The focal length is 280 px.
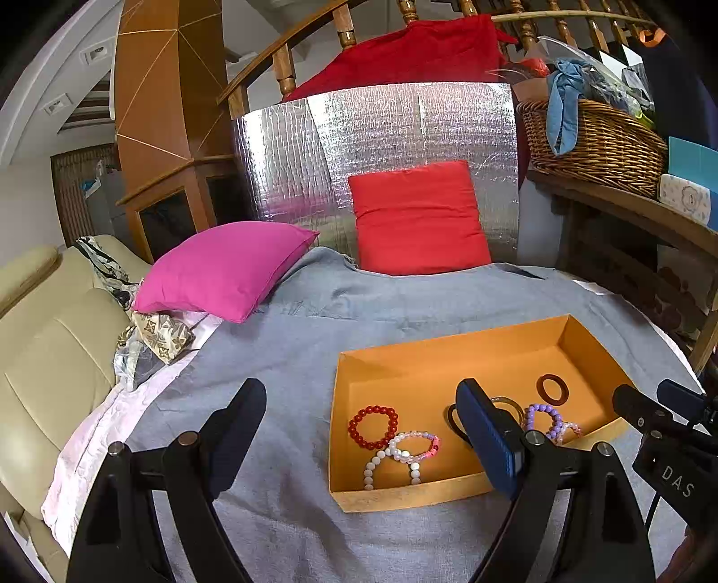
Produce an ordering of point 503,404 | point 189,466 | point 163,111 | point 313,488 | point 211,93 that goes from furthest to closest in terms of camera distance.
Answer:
point 211,93
point 163,111
point 503,404
point 313,488
point 189,466

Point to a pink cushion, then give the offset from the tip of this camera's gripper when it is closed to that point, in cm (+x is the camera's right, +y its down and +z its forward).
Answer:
[225, 269], offset (-25.8, -10.8, 35.3)

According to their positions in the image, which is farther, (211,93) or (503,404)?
(211,93)

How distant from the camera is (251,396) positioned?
9.9cm

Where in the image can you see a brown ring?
(552,389)

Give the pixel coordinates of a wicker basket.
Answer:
(593, 144)

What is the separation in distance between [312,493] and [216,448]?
24.7cm

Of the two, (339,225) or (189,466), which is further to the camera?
(339,225)

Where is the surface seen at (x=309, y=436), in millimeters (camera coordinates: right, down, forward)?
(-63, 166, 325)

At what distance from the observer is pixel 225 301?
446mm

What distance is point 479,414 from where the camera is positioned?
0.09 metres

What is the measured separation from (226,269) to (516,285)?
633 millimetres

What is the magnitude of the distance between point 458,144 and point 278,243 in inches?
27.17

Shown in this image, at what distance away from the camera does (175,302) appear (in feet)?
1.59

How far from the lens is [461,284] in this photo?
0.62m

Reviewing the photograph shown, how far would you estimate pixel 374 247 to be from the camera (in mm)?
800

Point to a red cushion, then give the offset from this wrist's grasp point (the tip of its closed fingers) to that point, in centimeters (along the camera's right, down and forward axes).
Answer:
[418,220], offset (17.9, -30.0, 66.4)

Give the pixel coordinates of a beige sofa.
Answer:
(54, 359)

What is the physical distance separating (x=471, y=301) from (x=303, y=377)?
1.186ft

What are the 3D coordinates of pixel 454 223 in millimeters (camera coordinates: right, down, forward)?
(289, -257, 773)

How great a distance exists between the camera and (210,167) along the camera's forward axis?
29.97 inches

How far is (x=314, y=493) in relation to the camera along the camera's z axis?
0.829 feet

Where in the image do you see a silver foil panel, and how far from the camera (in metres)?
[373, 148], 0.825 metres
